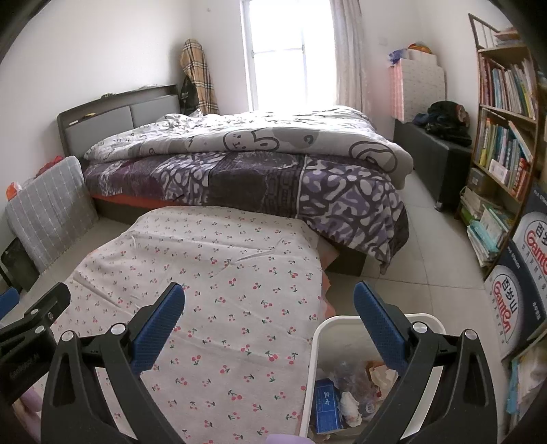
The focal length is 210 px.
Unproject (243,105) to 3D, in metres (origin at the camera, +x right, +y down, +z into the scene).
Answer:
(-0.327, -1.575, 2.408)

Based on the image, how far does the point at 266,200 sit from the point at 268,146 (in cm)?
20.7

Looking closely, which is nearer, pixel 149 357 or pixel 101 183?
pixel 149 357

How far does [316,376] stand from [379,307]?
1.224 feet

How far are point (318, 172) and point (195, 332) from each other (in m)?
0.447

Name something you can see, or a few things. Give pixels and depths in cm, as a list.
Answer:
- white bin (316,345): 24.8 cm
- cherry-print worktop (219,273): 37.4 cm

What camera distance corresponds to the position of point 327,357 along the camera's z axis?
33.1 cm

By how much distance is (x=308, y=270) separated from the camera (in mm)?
365

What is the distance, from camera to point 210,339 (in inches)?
10.57

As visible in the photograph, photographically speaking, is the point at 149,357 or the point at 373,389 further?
the point at 373,389

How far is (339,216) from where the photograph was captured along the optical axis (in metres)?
0.487

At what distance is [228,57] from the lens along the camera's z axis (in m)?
2.036

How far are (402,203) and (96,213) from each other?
5.589 ft

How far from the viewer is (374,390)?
29.7cm

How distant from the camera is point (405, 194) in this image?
111.9 cm

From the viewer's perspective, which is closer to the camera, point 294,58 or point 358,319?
point 358,319

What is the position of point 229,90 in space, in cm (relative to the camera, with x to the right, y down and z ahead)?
(-52.0, -178.8, 232.8)

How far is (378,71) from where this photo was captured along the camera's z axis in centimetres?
157.7
